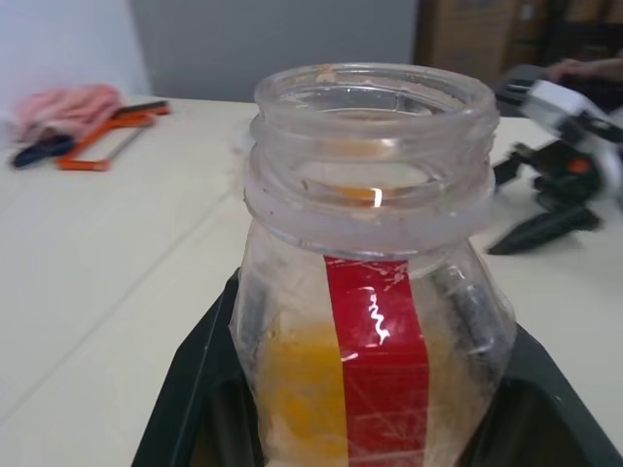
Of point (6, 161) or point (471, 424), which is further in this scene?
point (6, 161)

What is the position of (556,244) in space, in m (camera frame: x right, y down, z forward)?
(0.201, 0.009, 0.314)

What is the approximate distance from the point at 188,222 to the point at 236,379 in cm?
33.5

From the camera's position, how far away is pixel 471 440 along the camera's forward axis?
0.208 ft

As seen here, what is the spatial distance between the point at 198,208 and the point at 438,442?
36.4cm

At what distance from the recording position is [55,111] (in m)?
0.556

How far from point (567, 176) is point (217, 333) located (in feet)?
1.047

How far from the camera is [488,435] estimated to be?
6.3cm

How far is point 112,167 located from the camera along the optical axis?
1.582 feet

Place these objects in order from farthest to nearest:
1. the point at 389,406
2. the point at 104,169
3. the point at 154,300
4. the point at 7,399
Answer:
1. the point at 104,169
2. the point at 154,300
3. the point at 7,399
4. the point at 389,406

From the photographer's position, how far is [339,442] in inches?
2.41

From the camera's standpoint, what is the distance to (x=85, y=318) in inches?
10.83

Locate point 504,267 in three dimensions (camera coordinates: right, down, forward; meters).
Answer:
(0.149, 0.025, 0.297)

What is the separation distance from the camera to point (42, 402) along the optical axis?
222 millimetres

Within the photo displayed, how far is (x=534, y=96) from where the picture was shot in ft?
0.924

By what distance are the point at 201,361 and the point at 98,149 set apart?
0.564 m

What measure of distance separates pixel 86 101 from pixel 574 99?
2.099 feet

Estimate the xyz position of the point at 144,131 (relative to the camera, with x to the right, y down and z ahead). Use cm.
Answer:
(-25.6, -15.7, 58.2)

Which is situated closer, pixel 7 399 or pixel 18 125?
pixel 7 399

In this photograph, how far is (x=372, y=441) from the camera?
61mm

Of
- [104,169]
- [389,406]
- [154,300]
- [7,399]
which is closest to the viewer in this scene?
[389,406]

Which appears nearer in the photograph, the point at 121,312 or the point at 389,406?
the point at 389,406
